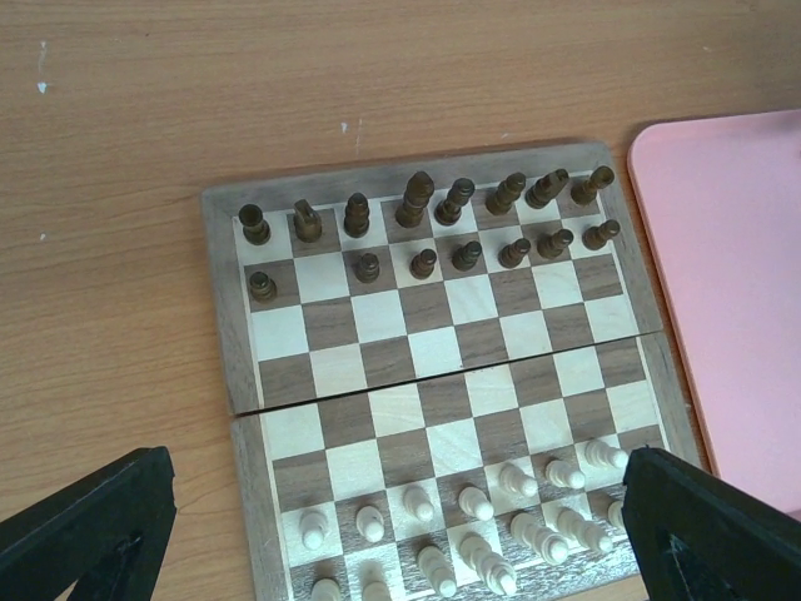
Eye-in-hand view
**up or down in the picture so the gripper points at the cream-white pawn @ (x=571, y=525)**
Down.

**whats the distance to the board @ (x=398, y=381) from the gripper fingers
Roughly is fine.**
0.21 m.

**The cream-white pawn @ (x=571, y=525), relative to the gripper: left side or right side?**
Right.

**How far does the arm still need to advance before the fingertips are even with the cream-white pawn @ (x=571, y=525)? Roughly is fine.**
0.13 m.

**Give the lateral move that would center the gripper on the pink tray @ (x=716, y=180). Roughly is fine.**
0.25 m to the right.

